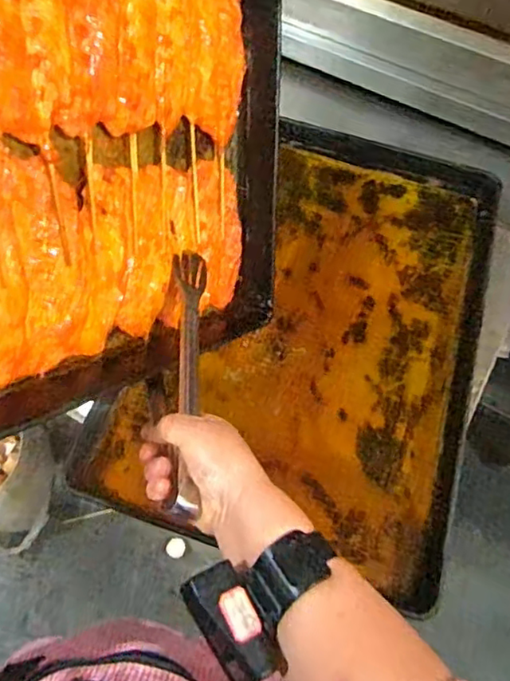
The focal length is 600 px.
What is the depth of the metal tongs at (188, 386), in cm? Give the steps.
Opposite edges: (178, 255), (171, 513)
Real size ≈ 22.8 cm
Size in pixels = √((178 − 171)² + (513 − 255)²) = 258 px
Distance = focal length × real size / size in pixels = 600 × 22.8 / 258 = 53.0 cm
